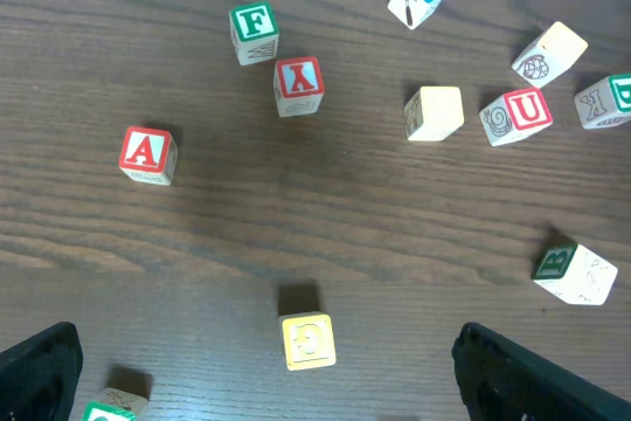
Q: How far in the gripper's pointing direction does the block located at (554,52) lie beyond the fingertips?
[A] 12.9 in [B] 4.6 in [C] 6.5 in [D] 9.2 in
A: D
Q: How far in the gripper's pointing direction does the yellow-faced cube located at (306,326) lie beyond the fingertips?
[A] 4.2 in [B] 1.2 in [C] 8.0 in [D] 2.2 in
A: A
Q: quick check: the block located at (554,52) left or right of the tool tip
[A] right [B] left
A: A
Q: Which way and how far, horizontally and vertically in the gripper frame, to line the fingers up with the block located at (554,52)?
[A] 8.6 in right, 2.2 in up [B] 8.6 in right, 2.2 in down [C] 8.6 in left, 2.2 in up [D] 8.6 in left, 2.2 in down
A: A
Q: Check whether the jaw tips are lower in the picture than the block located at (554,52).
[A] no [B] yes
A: B
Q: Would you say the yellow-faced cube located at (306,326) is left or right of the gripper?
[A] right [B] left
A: A
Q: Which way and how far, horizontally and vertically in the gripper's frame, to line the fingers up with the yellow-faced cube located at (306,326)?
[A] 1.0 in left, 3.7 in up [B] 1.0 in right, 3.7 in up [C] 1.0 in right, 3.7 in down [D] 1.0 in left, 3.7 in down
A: C
